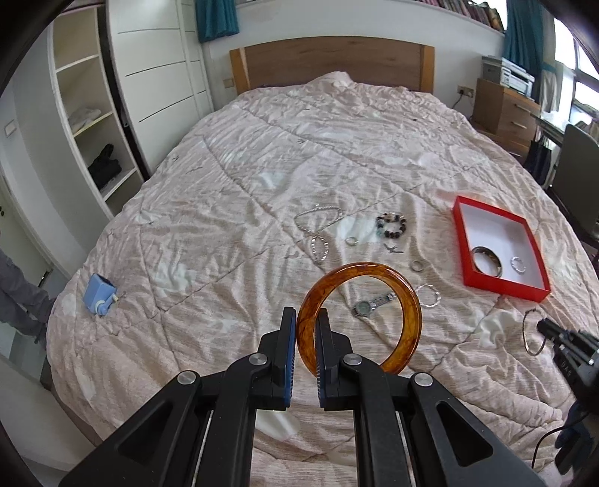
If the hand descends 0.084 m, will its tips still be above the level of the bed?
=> Yes.
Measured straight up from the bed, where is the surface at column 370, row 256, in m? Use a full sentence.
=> Measured up from the bed, the surface at column 370, row 256 is at 0.000 m.
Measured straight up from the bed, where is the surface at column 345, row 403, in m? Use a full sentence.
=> Measured up from the bed, the surface at column 345, row 403 is at 0.198 m.
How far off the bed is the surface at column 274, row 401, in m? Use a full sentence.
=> Relative to the bed, the height of the surface at column 274, row 401 is 0.202 m.
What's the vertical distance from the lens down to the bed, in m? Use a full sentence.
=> The lens's height over the bed is 0.282 m.
